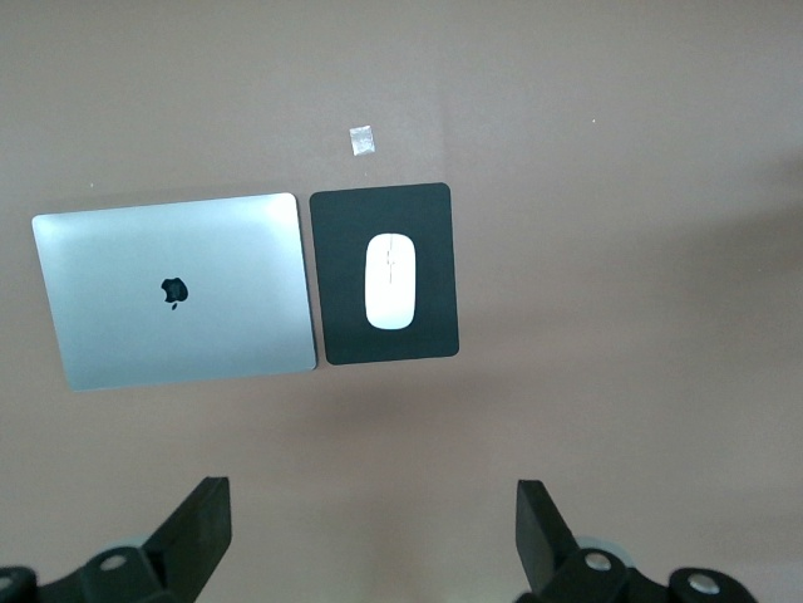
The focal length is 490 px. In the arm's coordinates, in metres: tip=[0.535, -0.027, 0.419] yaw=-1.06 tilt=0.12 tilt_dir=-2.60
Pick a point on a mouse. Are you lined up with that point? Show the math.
Mouse: at (389, 280)
Spot straight below the gripper: (395, 287)
Gap right in the picture ≈ -0.006 m
Gap up in the picture ≈ 0.008 m
Picture right, in the arm's axes = (cos(yaw), sin(yaw)) = (cos(-1.06), sin(-1.06)) = (0.489, -0.872)
Picture up, in the arm's axes = (-sin(yaw), cos(yaw)) = (0.872, 0.489)
Move = gap right × picture right + gap up × picture up = -0.006 × (0.489, -0.872) + 0.008 × (0.872, 0.489) = (0.004, 0.009) m
Goal = tip + move = (0.535, -0.027) + (0.004, 0.009) = (0.539, -0.018) m
Distance to move = √(0.004² + 0.009²) = 0.010 m
Lined up (within 0.02 m)? 0.010 < 0.02, so yes
